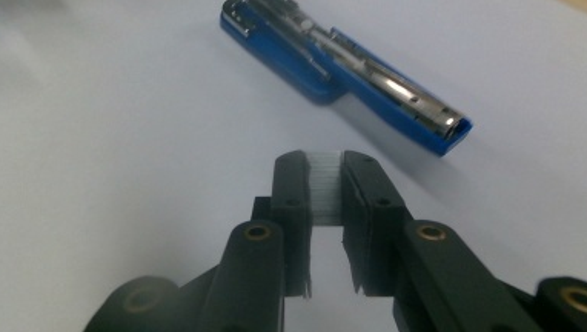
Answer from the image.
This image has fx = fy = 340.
The white counter seen at (91,165) has a depth from the camera of twenty-two centimetres.
From the viewpoint of this photo, the surface at (272,13) is twenty-four centimetres away.
distance from the white counter seen at (91,165) to the surface at (53,208) is roughly three centimetres
Ranking the surface at (53,208) and the surface at (14,91) by depth, the farther comes out as the surface at (14,91).
The z-distance from the camera to the surface at (149,282) is six centimetres.
The additional distance from the camera to the surface at (487,166), beyond the surface at (45,315), is three centimetres.
Relative to the camera, the surface at (368,148) sits at a depth of twenty-one centimetres.
The straight-line distance between the surface at (45,315) and the surface at (272,13) is twenty-three centimetres.
